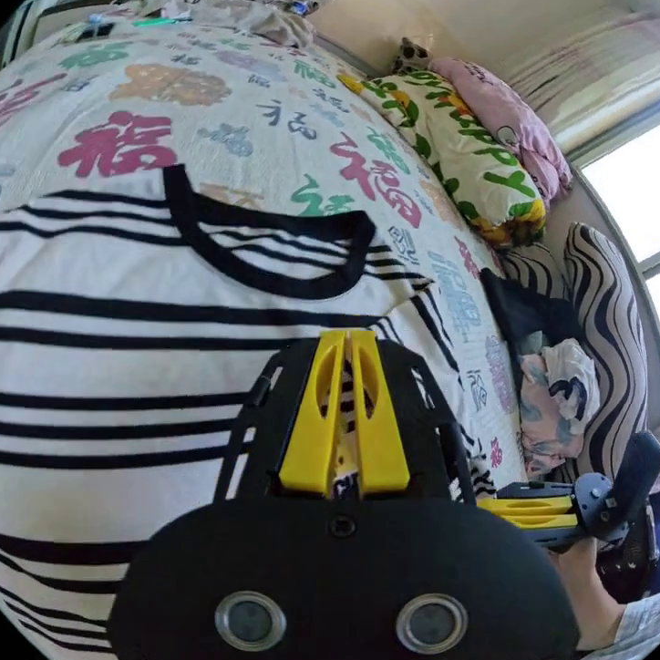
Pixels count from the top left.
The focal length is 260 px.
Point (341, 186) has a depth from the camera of 329 mm.
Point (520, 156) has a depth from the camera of 639 mm.
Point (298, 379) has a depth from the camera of 92 mm.
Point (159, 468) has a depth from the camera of 115 mm.
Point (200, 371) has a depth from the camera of 151 mm.
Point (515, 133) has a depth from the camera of 573 mm.
